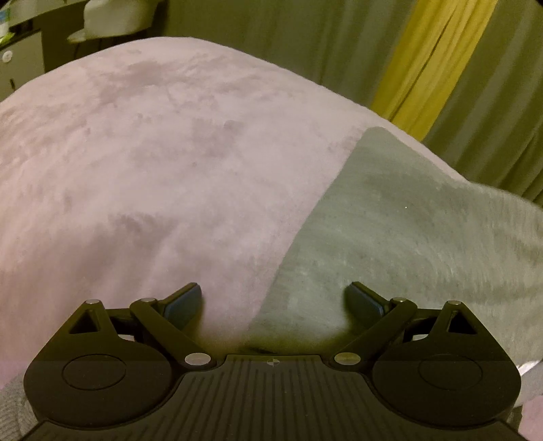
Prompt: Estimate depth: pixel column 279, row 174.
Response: 0.24 m.

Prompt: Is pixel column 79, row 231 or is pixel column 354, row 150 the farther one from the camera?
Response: Pixel column 354, row 150.

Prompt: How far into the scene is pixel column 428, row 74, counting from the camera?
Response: 0.79 m.

